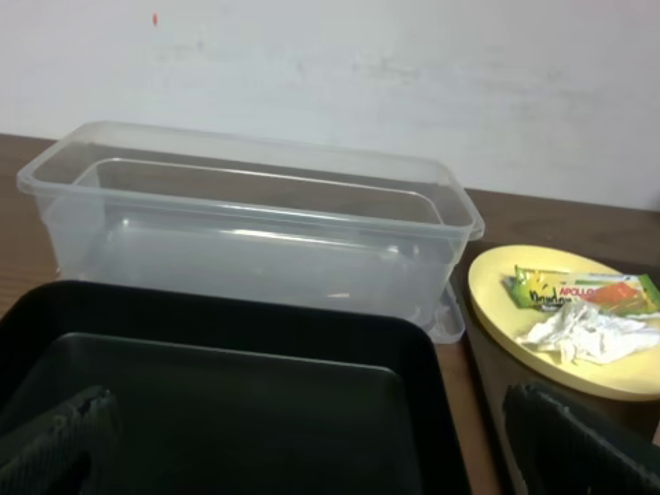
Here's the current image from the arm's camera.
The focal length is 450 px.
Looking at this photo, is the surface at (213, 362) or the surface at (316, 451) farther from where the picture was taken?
the surface at (213, 362)
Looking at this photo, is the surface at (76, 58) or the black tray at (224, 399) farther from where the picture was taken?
the surface at (76, 58)
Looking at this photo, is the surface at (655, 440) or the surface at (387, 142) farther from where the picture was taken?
the surface at (387, 142)
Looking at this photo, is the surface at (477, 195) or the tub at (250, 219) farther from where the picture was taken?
the surface at (477, 195)
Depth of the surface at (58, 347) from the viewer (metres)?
roughly 0.296 meters
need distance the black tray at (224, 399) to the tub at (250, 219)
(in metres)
roughly 0.117 meters
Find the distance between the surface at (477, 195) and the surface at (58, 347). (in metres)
roughly 0.523 meters
